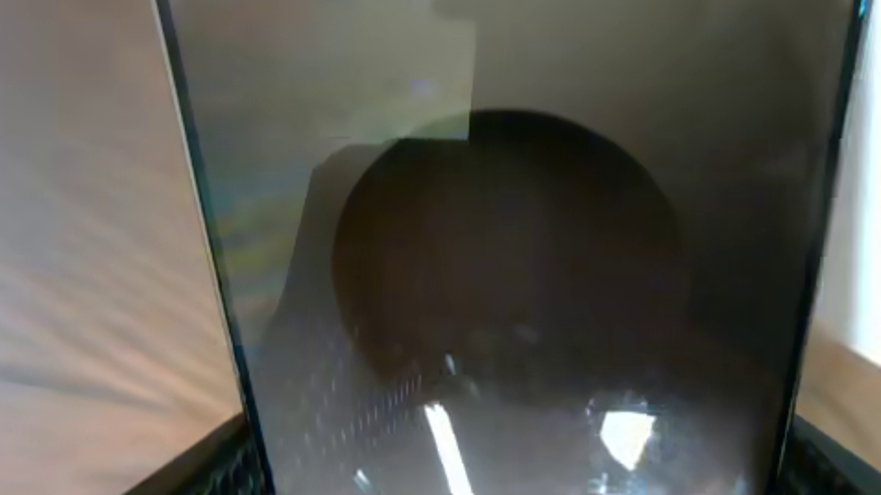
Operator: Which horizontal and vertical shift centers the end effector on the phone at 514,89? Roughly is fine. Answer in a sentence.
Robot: Translate 0 inches left and 2 inches up.
